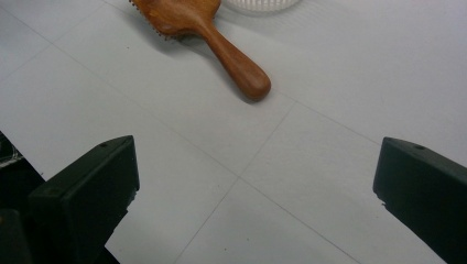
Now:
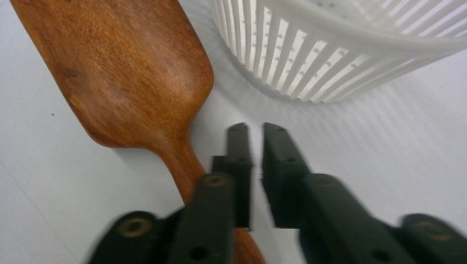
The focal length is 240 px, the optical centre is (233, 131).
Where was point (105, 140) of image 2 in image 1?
[168, 26]
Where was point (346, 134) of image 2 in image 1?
[296, 23]
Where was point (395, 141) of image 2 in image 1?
[323, 20]
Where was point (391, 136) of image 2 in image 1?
[320, 19]
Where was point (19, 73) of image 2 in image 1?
[106, 34]
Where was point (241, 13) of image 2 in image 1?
out of view
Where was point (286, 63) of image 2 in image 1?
out of view
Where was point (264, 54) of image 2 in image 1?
out of view
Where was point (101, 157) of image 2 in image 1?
[159, 59]
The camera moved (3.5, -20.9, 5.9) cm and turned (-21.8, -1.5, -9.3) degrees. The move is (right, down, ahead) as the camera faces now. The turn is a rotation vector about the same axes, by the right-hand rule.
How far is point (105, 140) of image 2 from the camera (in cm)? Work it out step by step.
Same point in image 1: (168, 26)
Lens distortion: small
Corrected for the turn = (168, 26) rotated by (21.8, 1.5, 9.3) degrees = (188, -124)
Disparity in y = -124 - 140 = -264 px
Pixels from centre = -124 - 131 = -255 px
Depth = (focal length * move down - pixels from centre * move ahead) / disparity = (240 * (-20.9) - (-255) * 5.9) / (-264) = (-5016 - (-1504.5)) / (-264) = -3511.5 / (-264) = 13.3 cm
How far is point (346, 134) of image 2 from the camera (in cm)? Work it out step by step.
Same point in image 1: (296, 23)
Lens distortion: small
Corrected for the turn = (296, 23) rotated by (21.8, 1.5, 9.3) degrees = (354, -101)
Disparity in y = -101 - 134 = -235 px
Pixels from centre = -101 - 131 = -232 px
Depth = (focal length * move down - pixels from centre * move ahead) / disparity = (240 * (-20.9) - (-232) * 5.9) / (-235) = (-5016 - (-1368.8)) / (-235) = -3647.2 / (-235) = 15.5 cm
